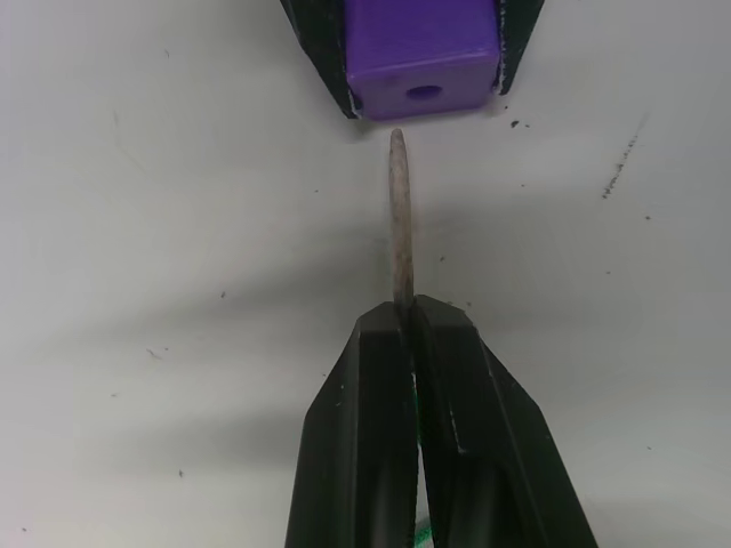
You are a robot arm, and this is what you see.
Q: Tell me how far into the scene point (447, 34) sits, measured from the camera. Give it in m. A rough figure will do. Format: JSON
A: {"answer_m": 0.08}
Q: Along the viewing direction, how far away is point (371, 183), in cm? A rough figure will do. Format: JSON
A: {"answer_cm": 11}
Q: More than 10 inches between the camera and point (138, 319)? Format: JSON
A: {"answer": false}
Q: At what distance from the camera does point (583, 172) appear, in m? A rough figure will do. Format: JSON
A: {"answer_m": 0.11}
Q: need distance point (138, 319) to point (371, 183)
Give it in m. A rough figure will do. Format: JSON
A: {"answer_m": 0.08}
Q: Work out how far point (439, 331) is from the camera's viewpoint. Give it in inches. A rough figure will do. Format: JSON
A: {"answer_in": 3}
